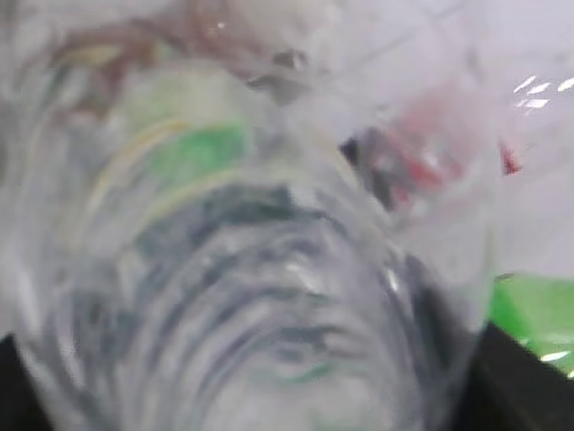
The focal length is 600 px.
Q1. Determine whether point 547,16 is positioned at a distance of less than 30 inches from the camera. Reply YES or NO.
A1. YES

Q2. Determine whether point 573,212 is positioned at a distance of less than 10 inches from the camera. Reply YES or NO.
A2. NO

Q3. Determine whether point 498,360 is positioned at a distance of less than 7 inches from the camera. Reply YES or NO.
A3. YES

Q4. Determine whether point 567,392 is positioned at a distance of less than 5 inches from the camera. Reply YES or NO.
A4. YES

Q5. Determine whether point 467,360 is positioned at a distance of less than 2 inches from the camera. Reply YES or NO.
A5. NO

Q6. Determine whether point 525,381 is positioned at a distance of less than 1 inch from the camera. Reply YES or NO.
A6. NO

